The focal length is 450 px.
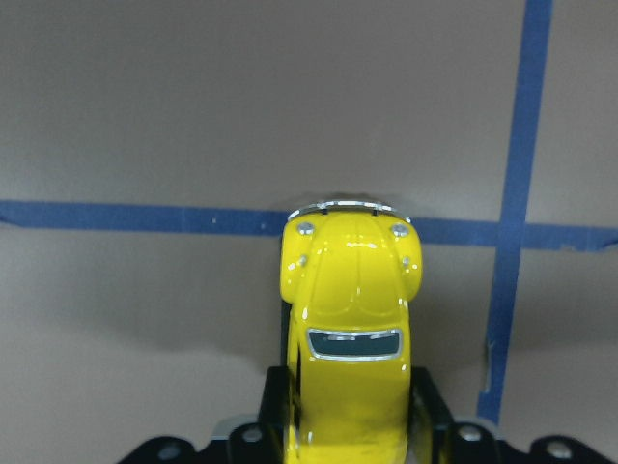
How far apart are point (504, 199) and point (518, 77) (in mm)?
43

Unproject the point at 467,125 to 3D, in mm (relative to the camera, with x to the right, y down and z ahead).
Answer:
(56, -39, 161)

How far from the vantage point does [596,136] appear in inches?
6.48

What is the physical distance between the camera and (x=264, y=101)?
156 mm

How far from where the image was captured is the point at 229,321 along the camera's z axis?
0.169 m

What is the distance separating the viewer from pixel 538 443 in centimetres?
10.6

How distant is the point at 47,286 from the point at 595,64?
8.40 inches

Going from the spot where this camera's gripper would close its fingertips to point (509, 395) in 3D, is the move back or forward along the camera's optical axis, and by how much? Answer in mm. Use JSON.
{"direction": "forward", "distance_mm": 21}

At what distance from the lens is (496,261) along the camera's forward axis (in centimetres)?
17.1

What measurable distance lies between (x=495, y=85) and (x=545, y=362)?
110 mm

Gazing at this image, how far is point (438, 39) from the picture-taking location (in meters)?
0.155

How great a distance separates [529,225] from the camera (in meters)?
0.169

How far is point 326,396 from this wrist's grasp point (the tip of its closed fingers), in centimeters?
2.6

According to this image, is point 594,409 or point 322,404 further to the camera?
point 594,409

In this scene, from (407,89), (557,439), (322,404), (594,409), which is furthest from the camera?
(594,409)

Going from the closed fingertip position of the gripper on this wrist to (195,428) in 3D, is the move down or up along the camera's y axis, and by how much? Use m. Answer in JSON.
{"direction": "down", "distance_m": 0.019}

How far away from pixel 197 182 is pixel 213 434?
0.093 m

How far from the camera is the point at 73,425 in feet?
0.566

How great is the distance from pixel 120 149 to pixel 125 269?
0.141ft

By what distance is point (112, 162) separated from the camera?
6.16 inches

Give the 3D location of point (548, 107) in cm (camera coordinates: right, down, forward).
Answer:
(8.6, -4.6, 16.2)

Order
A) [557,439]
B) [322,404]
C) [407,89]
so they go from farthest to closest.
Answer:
[407,89] > [322,404] > [557,439]

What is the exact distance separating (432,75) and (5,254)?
0.540 feet

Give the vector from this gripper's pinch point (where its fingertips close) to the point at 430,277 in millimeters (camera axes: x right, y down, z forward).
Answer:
(33, -41, 10)

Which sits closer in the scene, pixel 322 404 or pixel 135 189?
pixel 322 404

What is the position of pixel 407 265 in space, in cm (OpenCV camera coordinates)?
(3.0, 1.0, 14.2)
